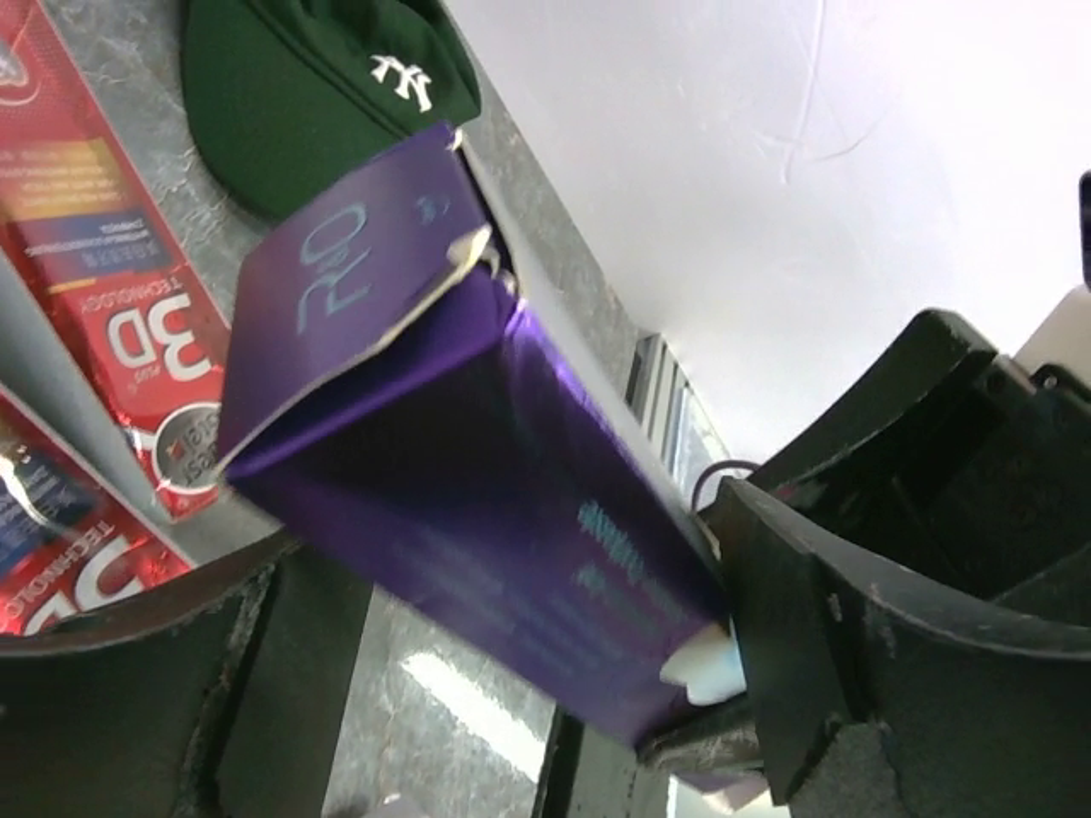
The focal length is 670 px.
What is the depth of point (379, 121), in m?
0.334
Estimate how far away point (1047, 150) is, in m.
0.547
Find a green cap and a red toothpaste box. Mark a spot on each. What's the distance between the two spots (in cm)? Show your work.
Green cap: pixel (300, 89), depth ≈ 30.9 cm
Red toothpaste box: pixel (92, 251), depth ≈ 20.1 cm
Offset in the image plane ≈ 10.4 cm
Depth offset = 30.9 - 20.1 = 10.8 cm
Distance = √(offset in the image plane² + depth offset²) = √(10.4² + 10.8²) = 15.0 cm
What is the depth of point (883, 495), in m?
0.196
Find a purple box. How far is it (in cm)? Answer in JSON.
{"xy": [421, 416], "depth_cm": 7.0}
